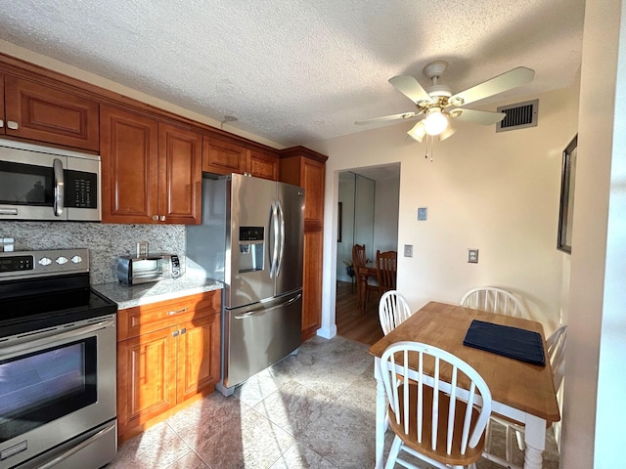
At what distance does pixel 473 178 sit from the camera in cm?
226

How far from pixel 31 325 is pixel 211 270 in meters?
1.10

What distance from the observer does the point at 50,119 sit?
1497mm

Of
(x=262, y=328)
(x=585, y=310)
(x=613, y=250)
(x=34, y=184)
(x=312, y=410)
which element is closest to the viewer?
(x=613, y=250)

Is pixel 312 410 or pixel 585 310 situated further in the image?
pixel 312 410

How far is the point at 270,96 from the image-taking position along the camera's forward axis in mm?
2123

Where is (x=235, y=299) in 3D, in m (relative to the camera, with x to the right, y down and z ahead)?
(-0.65, 0.54, 2.10)

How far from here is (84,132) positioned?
1.61 meters

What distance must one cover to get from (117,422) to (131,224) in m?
1.36

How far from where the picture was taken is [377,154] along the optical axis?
2.84 metres

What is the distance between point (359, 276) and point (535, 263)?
2.51 m

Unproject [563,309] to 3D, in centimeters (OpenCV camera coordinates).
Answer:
(179, 53, 180)

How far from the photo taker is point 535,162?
2002mm

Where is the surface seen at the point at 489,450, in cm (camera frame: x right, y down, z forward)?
(112, 137, 160)

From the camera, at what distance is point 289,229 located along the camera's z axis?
8.41ft

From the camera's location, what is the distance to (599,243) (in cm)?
67

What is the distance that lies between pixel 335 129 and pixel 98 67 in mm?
2095

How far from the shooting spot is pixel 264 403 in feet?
6.62

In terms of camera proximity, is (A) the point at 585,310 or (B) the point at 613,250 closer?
(B) the point at 613,250

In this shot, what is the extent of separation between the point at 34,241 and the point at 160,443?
1548 millimetres

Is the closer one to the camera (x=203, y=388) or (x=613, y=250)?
(x=613, y=250)

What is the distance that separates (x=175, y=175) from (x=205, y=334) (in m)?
1.32

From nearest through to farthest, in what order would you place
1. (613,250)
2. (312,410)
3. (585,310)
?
(613,250)
(585,310)
(312,410)
